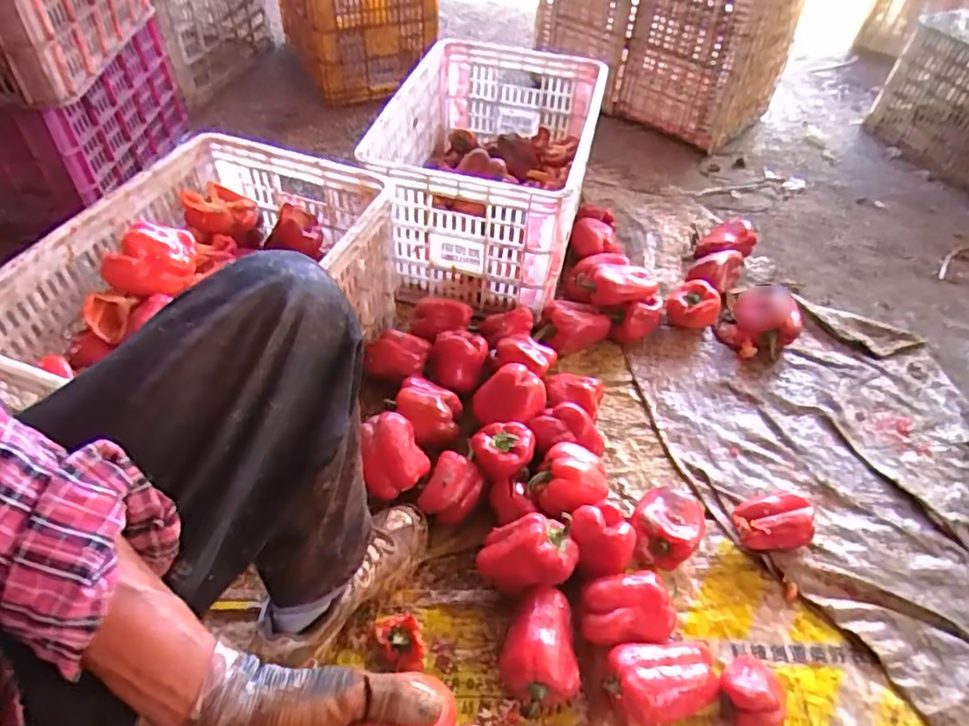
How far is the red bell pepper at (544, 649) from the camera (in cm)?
73.8
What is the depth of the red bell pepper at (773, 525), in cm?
87.0
